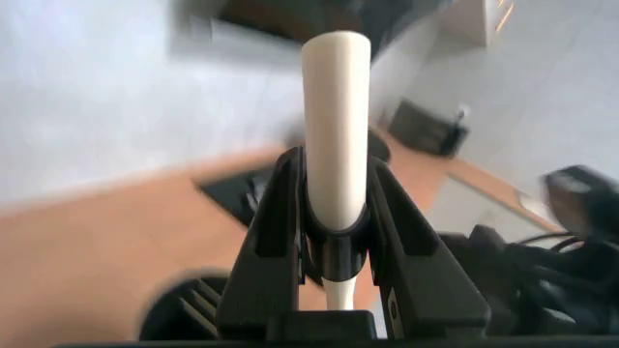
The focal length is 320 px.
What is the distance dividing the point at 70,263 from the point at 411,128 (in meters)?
1.63

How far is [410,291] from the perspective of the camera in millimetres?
69

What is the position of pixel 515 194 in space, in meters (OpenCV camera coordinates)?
(1.108, 0.098, 1.681)

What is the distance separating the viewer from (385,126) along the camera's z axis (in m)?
1.85

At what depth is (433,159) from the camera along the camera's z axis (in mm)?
1725

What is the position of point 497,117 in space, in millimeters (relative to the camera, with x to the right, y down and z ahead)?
(1065, -336, 1769)

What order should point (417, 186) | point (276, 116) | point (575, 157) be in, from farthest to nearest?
1. point (575, 157)
2. point (417, 186)
3. point (276, 116)

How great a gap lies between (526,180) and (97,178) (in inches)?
79.52

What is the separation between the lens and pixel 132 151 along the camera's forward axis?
0.68m

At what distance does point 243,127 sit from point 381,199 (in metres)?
0.84

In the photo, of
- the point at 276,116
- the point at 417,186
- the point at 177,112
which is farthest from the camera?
the point at 417,186

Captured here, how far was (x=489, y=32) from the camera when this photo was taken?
62.08 inches

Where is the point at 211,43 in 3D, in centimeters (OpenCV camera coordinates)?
(-21.1, -28.4, 66.8)

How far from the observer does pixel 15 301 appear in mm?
425

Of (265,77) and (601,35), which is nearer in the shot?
(265,77)

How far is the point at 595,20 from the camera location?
1.47 meters

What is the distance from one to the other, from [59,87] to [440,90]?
1.85 metres

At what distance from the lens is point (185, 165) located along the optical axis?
796mm

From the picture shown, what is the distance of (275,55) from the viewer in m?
0.84

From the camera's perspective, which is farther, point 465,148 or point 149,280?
point 465,148

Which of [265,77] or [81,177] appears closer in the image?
[81,177]

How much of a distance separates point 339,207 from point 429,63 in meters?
2.04

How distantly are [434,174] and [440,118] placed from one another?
1.200ft
